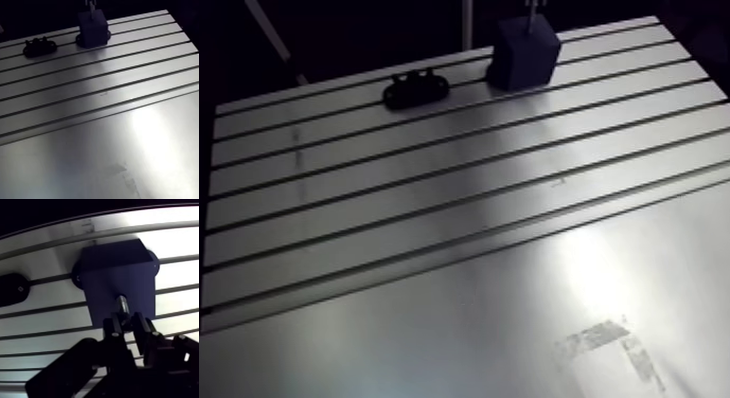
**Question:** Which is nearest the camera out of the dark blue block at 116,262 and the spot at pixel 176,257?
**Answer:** The dark blue block at 116,262

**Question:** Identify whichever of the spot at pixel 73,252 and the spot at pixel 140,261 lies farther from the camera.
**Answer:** The spot at pixel 73,252

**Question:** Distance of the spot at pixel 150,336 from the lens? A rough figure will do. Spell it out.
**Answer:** Five inches

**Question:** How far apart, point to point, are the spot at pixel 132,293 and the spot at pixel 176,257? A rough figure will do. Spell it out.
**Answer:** Four inches

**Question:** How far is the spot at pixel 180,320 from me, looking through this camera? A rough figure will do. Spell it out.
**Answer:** Thirteen inches

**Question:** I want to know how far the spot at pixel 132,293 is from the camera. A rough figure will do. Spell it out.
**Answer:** Eight inches

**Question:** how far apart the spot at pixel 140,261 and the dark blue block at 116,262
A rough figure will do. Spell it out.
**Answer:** One inch

